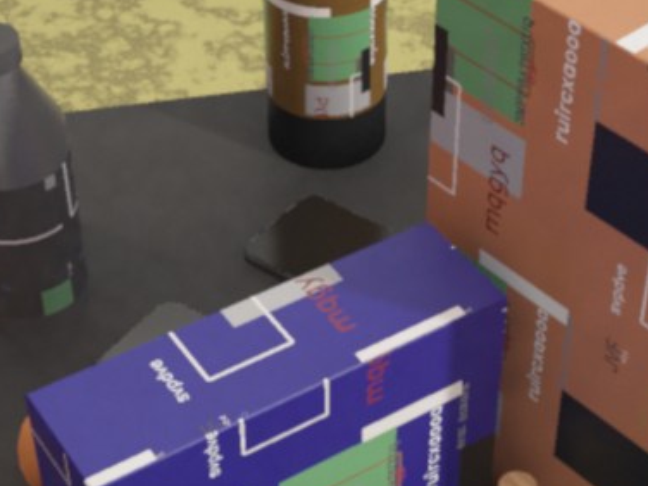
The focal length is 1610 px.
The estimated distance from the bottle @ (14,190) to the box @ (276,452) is 250 millimeters.
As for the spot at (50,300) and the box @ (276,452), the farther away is the spot at (50,300).
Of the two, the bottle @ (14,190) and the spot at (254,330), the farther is the bottle @ (14,190).
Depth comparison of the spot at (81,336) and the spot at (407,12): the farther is the spot at (407,12).
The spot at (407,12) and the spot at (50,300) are 1756 millimeters apart.
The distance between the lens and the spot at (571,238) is 673 millimeters.
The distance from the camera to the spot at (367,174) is 1009 millimeters.
